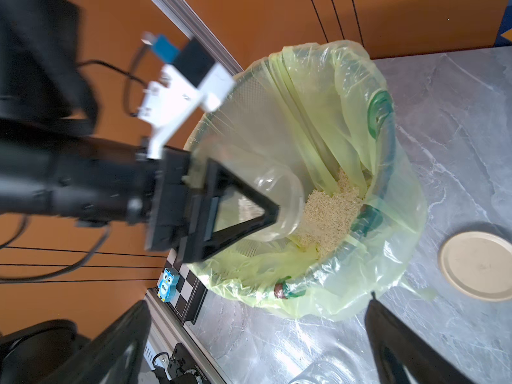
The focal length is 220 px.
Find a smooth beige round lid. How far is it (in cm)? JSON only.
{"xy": [483, 266], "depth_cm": 27.9}
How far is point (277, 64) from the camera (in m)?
0.243
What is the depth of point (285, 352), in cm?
40.6
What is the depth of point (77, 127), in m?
0.139
